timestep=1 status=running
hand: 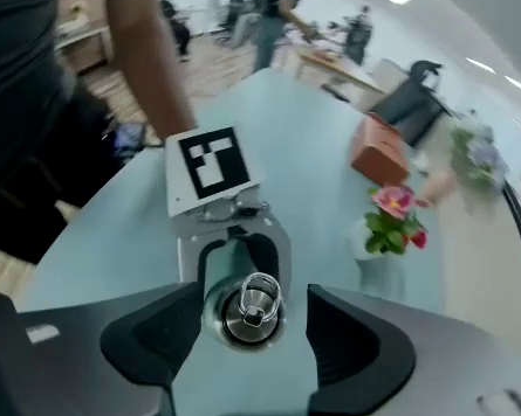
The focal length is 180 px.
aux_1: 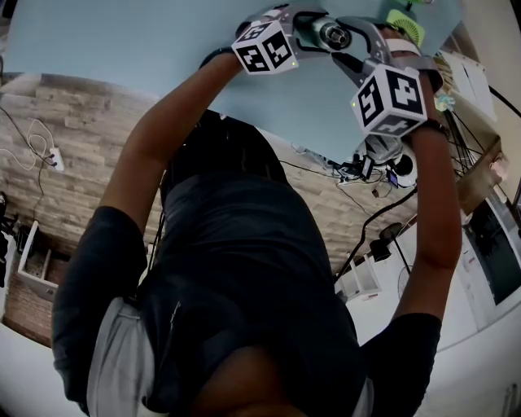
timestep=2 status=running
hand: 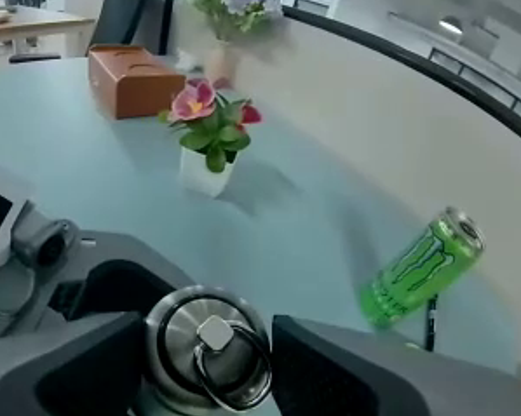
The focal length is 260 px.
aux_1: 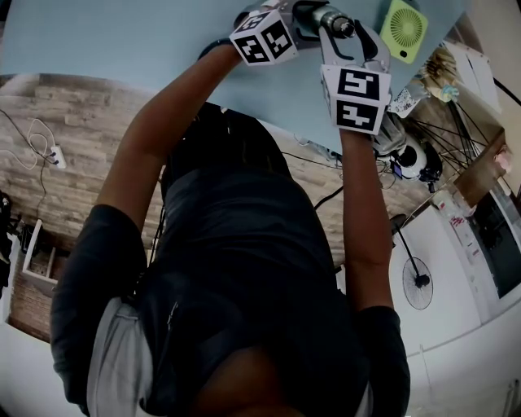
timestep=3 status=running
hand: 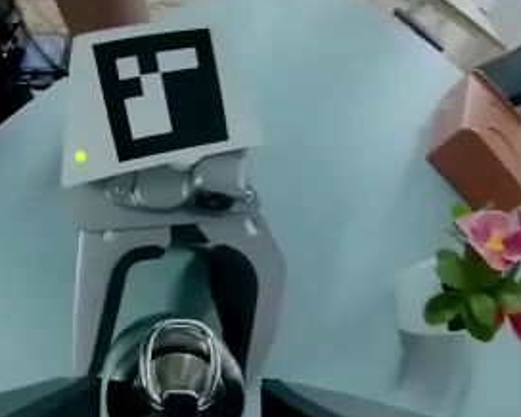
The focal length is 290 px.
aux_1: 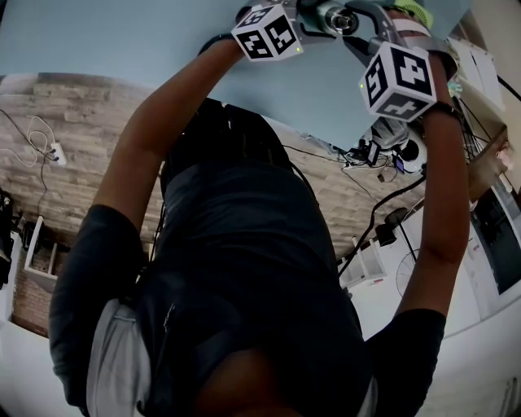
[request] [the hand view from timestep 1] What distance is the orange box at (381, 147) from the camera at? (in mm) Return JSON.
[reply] {"answer_mm": 403}
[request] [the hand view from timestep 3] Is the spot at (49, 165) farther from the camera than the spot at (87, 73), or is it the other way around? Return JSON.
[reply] {"answer": "spot at (49, 165)"}
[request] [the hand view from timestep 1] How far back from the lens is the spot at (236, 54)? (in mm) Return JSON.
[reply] {"answer_mm": 2632}
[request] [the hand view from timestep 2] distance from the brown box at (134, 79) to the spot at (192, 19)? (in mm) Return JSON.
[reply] {"answer_mm": 500}
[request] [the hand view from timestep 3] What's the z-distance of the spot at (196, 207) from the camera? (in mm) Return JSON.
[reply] {"answer_mm": 142}
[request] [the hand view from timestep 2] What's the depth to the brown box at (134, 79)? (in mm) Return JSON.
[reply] {"answer_mm": 400}
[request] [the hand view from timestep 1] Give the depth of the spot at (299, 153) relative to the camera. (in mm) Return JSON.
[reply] {"answer_mm": 410}
